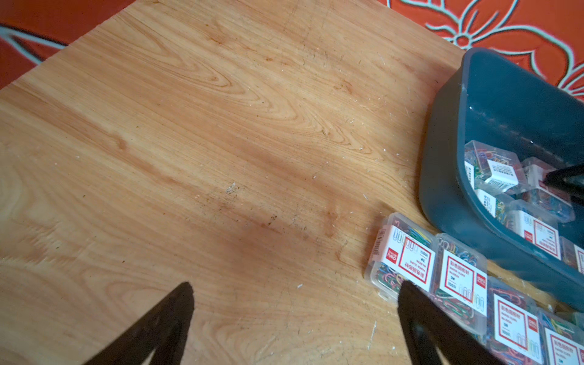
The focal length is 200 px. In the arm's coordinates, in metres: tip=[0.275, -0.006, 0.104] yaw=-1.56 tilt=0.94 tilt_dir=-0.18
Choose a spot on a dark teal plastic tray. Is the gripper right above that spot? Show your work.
Dark teal plastic tray: at (495, 105)
Spot straight below the gripper: (270, 287)
Gap right in the picture ≈ 0.320 m
Gap up in the picture ≈ 0.223 m
Picture right, in the arm's axes = (cos(yaw), sin(yaw)) = (cos(-1.56), sin(-1.56)) = (0.011, -1.000)
Picture up, in the arm's axes = (-sin(yaw), cos(yaw)) = (1.000, 0.011)
Move = gap right · picture right + gap up · picture up = 0.320 · (0.011, -1.000) + 0.223 · (1.000, 0.011) = (0.227, -0.318) m
Goal = tip + move = (0.275, -0.006) + (0.227, -0.318) = (0.502, -0.324) m
Distance to move = √(0.227² + (-0.318)²) = 0.391 m
Lined up (within 0.02 m)? 0.391 ≥ 0.02, so no
